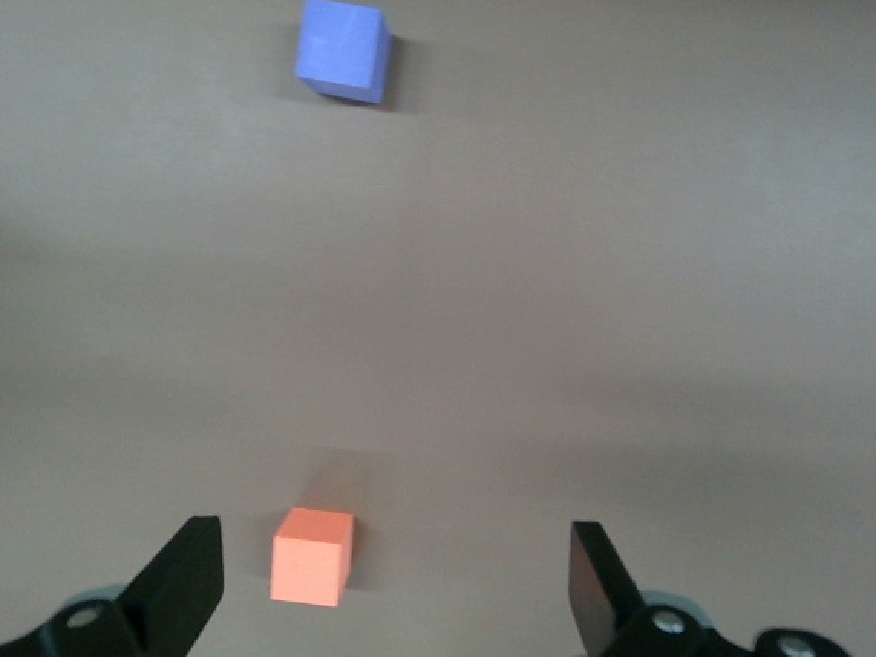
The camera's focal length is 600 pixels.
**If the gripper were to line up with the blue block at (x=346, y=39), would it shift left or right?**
left

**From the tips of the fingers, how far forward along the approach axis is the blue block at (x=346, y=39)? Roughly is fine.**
32 centimeters

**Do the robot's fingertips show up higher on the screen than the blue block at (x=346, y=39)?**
no

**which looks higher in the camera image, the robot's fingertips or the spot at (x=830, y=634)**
the robot's fingertips

